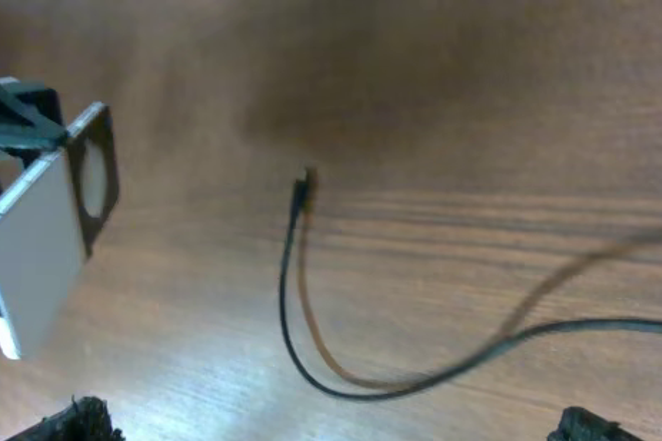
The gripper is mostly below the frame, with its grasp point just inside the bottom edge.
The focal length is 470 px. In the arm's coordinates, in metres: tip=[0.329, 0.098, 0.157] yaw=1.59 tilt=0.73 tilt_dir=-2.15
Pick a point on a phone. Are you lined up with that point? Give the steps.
Phone: pixel (32, 235)
Where the gripper would land, going straight down: (540, 316)
Gap right in the picture ≈ -0.184 m
Gap up in the picture ≈ 0.039 m
Picture right, in the arm's axes = (cos(yaw), sin(yaw)) = (cos(1.59), sin(1.59)) = (-0.019, 1.000)
Picture up, in the arm's axes = (-sin(yaw), cos(yaw)) = (-1.000, -0.019)
Move = gap right × picture right + gap up × picture up = -0.184 × (-0.019, 1.000) + 0.039 × (-1.000, -0.019) = (-0.036, -0.185) m
New position = tip + move = (0.329, 0.098) + (-0.036, -0.185) = (0.293, -0.087) m
Distance to move = √((-0.036)² + (-0.185)²) = 0.188 m
Lined up (within 0.02 m)? 0.188 ≥ 0.02, so no
